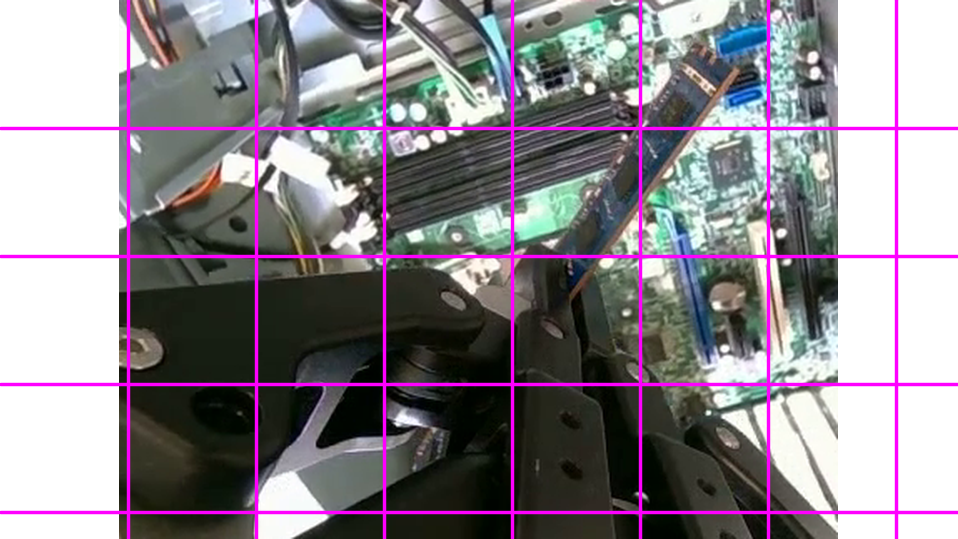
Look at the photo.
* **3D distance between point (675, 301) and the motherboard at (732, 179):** 8cm
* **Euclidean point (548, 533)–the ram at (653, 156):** 9cm
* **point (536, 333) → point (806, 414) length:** 32cm
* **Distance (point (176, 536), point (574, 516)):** 4cm
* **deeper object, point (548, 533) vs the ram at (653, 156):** the ram at (653, 156)
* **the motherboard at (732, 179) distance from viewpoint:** 33cm
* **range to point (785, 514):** 10cm
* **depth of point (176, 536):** 7cm
